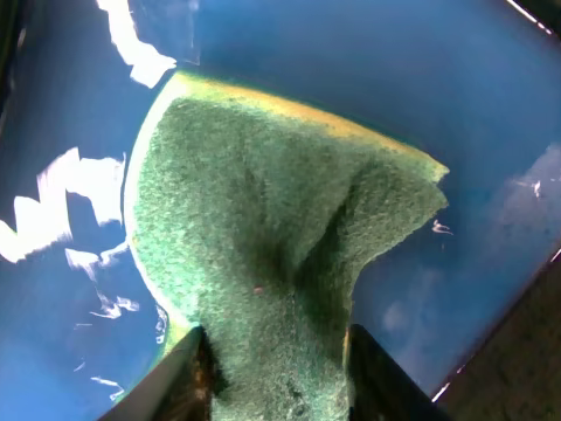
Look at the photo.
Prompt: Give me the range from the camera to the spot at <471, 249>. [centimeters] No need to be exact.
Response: 13

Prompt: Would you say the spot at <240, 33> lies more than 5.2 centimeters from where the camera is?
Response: yes

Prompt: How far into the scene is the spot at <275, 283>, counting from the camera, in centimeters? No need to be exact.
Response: 9

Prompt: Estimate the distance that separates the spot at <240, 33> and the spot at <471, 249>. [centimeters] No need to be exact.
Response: 10

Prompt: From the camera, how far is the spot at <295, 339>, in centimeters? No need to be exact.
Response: 9

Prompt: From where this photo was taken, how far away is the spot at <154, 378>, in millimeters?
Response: 67

